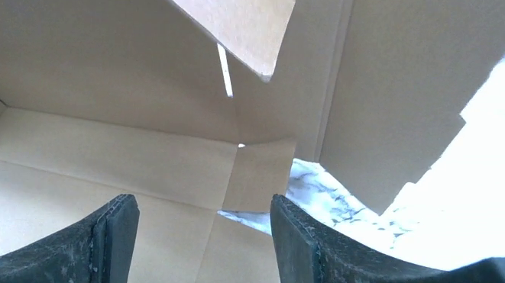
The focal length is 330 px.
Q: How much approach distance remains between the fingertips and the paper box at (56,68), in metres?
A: 0.132 metres.
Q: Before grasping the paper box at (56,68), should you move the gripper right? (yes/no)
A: No.
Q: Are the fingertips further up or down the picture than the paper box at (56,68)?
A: Down.
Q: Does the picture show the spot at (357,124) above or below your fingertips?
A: Above.
